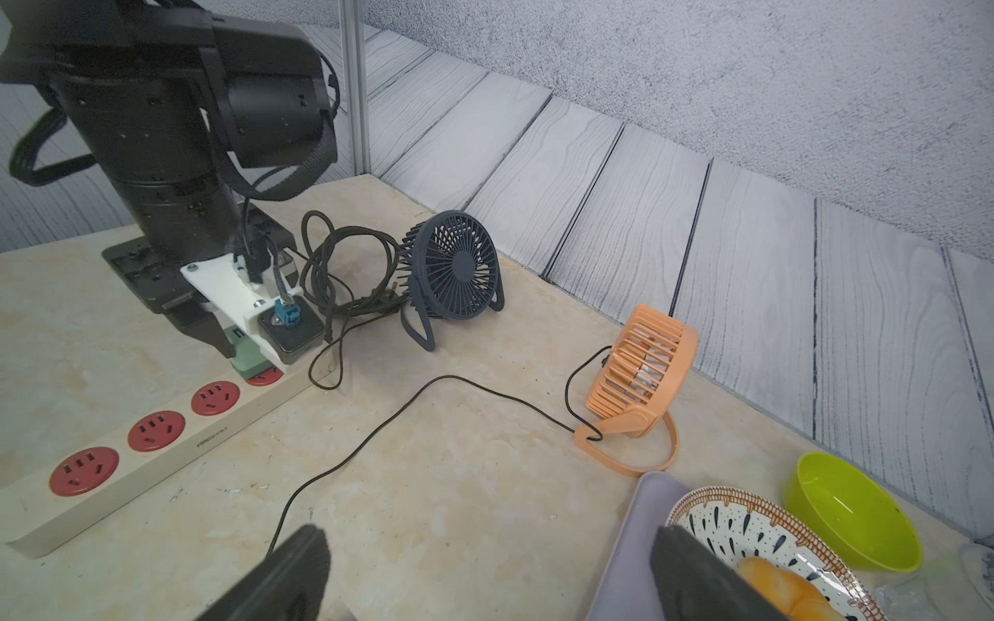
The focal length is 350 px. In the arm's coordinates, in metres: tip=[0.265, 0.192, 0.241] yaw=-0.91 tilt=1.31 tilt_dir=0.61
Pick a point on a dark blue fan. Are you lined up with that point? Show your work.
Dark blue fan: at (451, 265)
Going straight down, the gripper lands: below the picture
Error right in the picture ≈ -0.029 m
Error up in the picture ≈ 0.326 m
Picture right, in the arm's axes = (cos(yaw), sin(yaw)) = (cos(-0.91), sin(-0.91)) = (0.614, -0.790)
Picture up, in the arm's axes = (-sin(yaw), cos(yaw)) = (0.790, 0.614)
Move = error right * picture right + error up * picture up = -0.029 * (0.614, -0.790) + 0.326 * (0.790, 0.614) = (0.240, 0.223) m
Goal = tip + move = (0.265, 0.192) + (0.240, 0.223) = (0.505, 0.415) m
Distance to move = sqrt(0.240^2 + 0.223^2) = 0.328 m
Lined up (within 0.02 m)? 0.328 >= 0.02, so no
